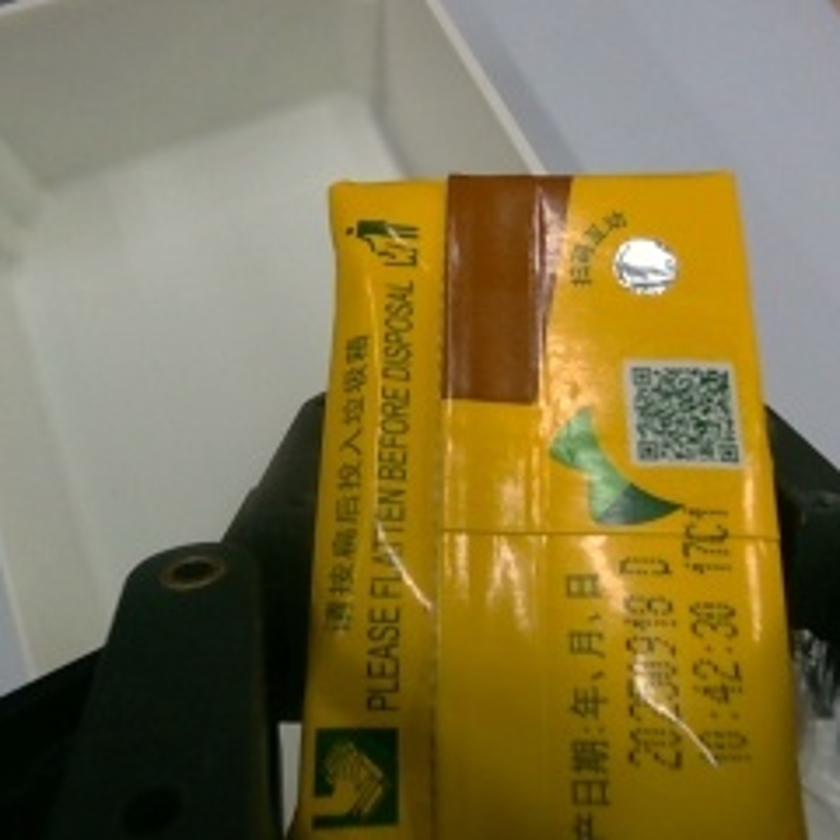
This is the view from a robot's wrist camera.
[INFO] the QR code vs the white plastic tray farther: the white plastic tray
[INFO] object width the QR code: 11 mm
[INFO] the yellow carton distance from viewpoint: 69 mm
